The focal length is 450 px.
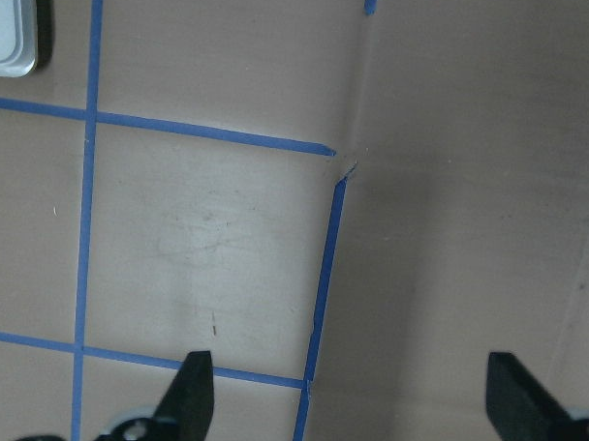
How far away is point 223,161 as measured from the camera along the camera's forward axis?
1.392 ft

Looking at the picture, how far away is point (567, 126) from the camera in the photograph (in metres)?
0.397

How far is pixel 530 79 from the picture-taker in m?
0.390

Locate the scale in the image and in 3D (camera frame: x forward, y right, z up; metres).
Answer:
(10, 35), at (0.381, -0.237, 0.155)

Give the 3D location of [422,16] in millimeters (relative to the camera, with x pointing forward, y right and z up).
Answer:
(383, 110, 175)

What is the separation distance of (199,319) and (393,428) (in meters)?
0.238

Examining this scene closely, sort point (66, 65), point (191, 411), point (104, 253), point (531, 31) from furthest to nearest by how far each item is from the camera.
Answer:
1. point (104, 253)
2. point (66, 65)
3. point (531, 31)
4. point (191, 411)

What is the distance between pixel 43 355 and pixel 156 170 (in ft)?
0.784

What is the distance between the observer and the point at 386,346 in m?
0.461

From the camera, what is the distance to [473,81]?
39.4 cm

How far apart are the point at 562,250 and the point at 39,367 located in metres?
0.545

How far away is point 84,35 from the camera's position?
15.85 inches

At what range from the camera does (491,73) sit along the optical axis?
39.1cm

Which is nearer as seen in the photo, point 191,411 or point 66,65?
point 191,411

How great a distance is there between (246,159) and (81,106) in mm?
157

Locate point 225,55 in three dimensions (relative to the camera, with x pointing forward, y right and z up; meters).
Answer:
(0.401, -0.061, 0.146)

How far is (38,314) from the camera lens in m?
0.474

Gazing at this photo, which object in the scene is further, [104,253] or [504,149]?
[104,253]
